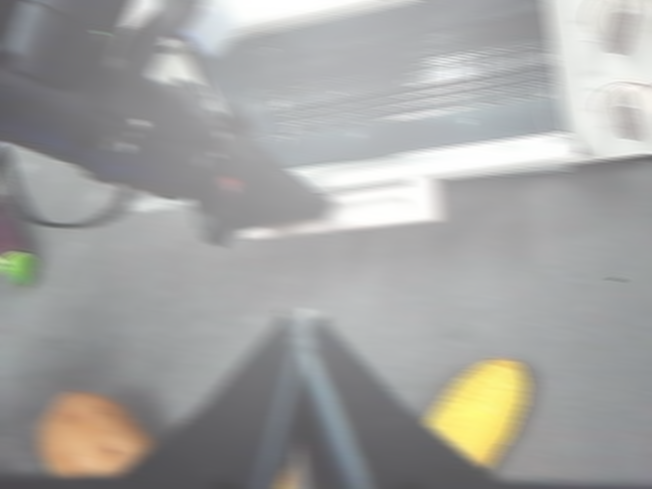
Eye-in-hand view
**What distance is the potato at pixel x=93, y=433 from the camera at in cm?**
~50.7 cm

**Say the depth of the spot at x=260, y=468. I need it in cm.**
~8.3 cm

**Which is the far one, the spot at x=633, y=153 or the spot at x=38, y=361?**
the spot at x=38, y=361

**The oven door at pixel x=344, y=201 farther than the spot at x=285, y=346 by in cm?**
~41.1 cm

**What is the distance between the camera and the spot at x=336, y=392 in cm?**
~10.1 cm

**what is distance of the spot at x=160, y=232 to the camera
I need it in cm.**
~70.2 cm

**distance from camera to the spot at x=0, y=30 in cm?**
~34.4 cm

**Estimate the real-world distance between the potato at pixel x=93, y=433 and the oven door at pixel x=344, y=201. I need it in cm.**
~23.2 cm

